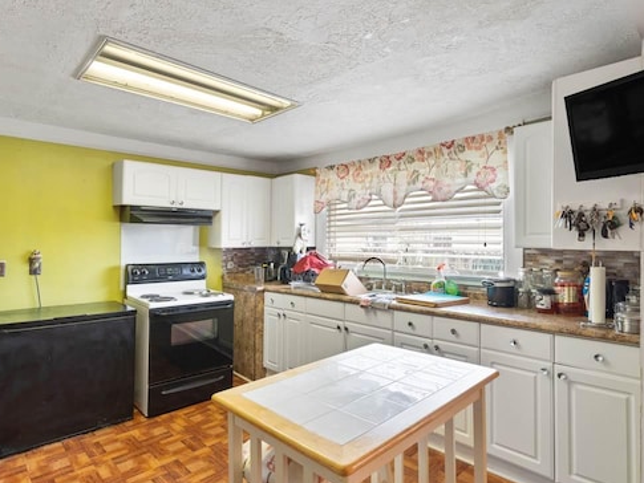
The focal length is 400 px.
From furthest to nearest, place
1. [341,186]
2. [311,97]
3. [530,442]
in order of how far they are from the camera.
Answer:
[341,186], [311,97], [530,442]

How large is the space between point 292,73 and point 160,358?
7.50 feet

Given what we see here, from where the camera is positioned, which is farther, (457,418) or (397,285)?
(397,285)

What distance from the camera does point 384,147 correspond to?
3.48 meters

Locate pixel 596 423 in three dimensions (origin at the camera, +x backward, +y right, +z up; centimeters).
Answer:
(-186, 128, -85)

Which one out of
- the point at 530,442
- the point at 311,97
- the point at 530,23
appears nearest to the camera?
the point at 530,23

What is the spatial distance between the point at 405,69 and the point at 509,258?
1.46m

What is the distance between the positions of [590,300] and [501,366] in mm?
559

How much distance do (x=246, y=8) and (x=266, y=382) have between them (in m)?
1.40

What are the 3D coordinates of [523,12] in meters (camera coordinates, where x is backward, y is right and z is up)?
(-1.55, 0.79, 0.90)

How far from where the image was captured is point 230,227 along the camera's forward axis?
12.7 ft

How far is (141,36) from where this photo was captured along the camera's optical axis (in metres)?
1.70

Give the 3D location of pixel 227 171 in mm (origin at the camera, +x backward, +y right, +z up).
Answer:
(-4129, -986, 728)

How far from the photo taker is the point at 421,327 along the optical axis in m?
2.49

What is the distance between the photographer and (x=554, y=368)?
1982 mm

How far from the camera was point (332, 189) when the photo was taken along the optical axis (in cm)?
392

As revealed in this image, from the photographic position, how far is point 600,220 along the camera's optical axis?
73.4 inches

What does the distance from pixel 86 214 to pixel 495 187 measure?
10.4ft

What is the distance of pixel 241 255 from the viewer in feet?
13.9

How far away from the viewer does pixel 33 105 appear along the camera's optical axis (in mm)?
2565

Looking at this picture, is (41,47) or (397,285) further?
(397,285)

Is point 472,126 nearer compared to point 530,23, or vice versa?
point 530,23

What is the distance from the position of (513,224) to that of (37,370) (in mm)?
3253
